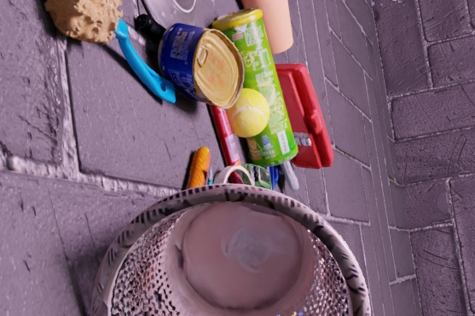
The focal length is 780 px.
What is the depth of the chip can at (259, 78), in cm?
110.5
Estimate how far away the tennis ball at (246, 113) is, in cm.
104.7
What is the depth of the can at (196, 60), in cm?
90.2
